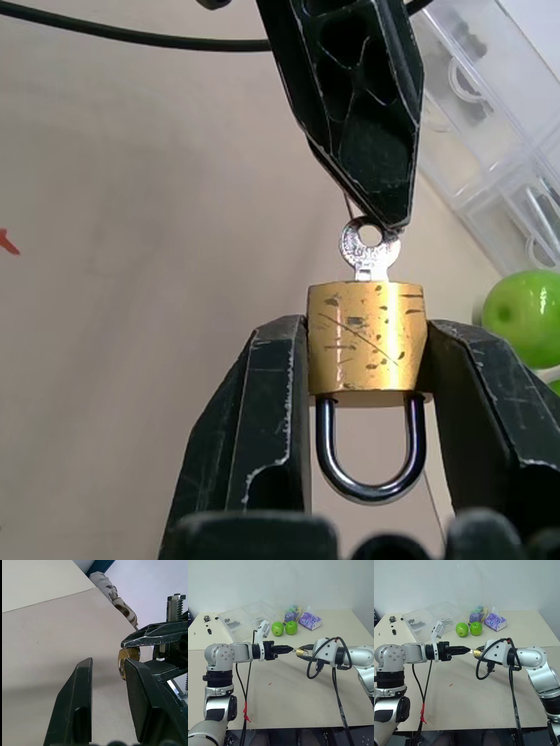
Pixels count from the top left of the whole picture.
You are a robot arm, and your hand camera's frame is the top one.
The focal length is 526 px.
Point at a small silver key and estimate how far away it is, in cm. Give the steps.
Position in the image: (364, 246)
Edge pixels: (341, 240), (393, 262)
Size in the image = √((393 - 341)² + (262 - 240)²) = 56 px
True size ≈ 1.2 cm
Depth = focal length × true size / size in the image = 526 × 1.2 / 56 = 11.3 cm
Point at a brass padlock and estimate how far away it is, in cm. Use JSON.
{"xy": [367, 337], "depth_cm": 9.5}
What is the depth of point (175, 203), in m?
0.28
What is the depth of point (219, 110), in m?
0.34
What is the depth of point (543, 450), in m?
0.06
